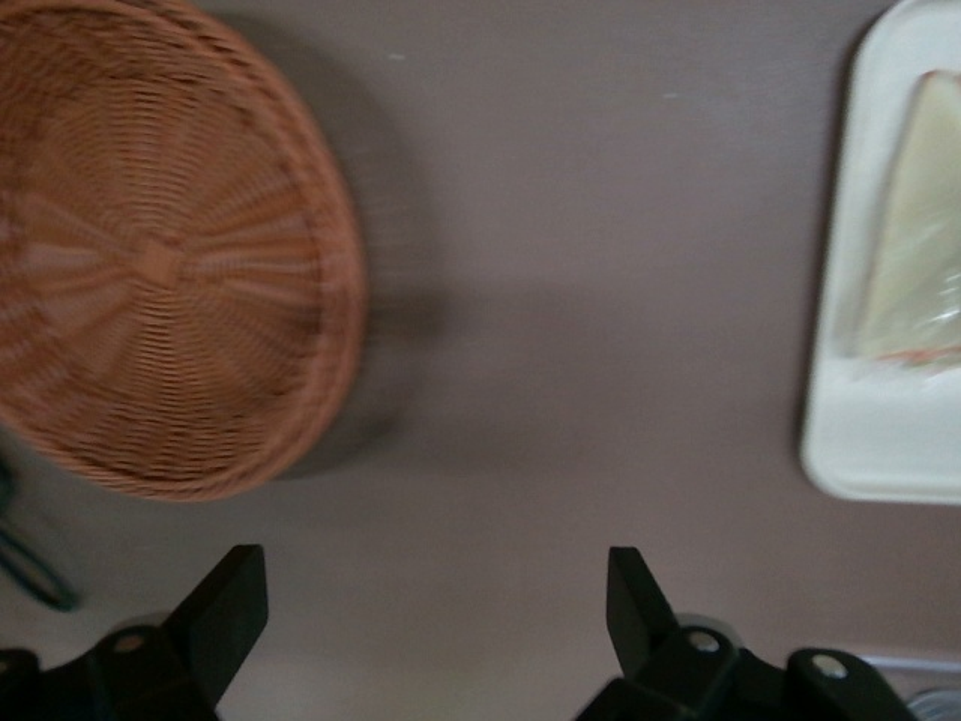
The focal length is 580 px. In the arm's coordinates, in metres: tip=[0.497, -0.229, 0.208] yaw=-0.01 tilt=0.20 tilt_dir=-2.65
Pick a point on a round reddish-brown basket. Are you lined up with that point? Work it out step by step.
Round reddish-brown basket: at (185, 286)
Where the gripper would land: (522, 365)
Offset right in the picture ≈ -0.214 m
Offset up in the picture ≈ 0.051 m
Picture right, in the arm's axes = (cos(yaw), sin(yaw)) = (cos(-0.01), sin(-0.01)) = (1.000, -0.010)
Picture up, in the arm's axes = (-sin(yaw), cos(yaw)) = (0.010, 1.000)
Move = offset right · picture right + offset up · picture up = -0.214 · (1.000, -0.010) + 0.051 · (0.010, 1.000) = (-0.213, 0.053) m
Goal = tip + move = (0.497, -0.229) + (-0.213, 0.053) = (0.284, -0.176) m
Distance to move = √((-0.213)² + 0.053²) = 0.219 m
Lined up (within 0.02 m)? 0.219 ≥ 0.02, so no
